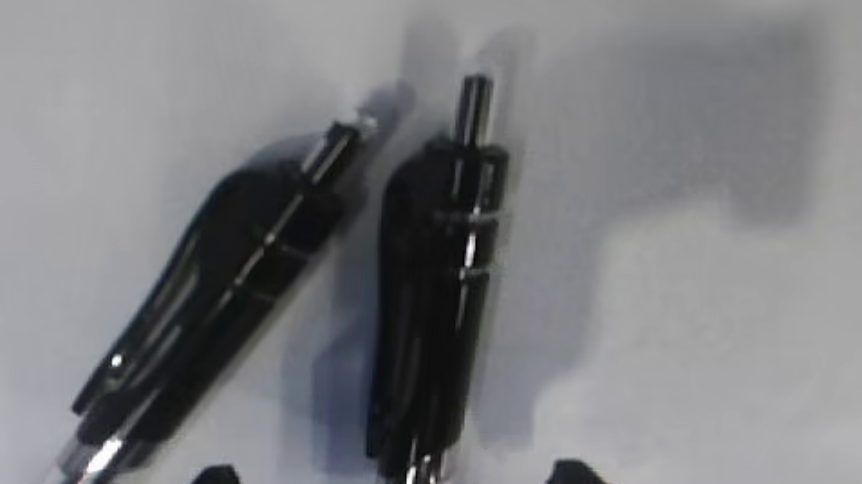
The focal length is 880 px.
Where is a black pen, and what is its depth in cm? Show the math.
Location: (266, 221)
Edge pixels: (79, 393), (155, 452)
Span in the image = √((155 - 79)² + (452 - 393)²) = 96 px
True span ≈ 1.3 cm
Distance from the camera = focal length · true span / span in the image = 880 · 1.3 / 96 = 11.9 cm
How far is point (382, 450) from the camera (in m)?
0.130
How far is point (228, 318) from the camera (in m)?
0.121
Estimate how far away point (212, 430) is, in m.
0.136
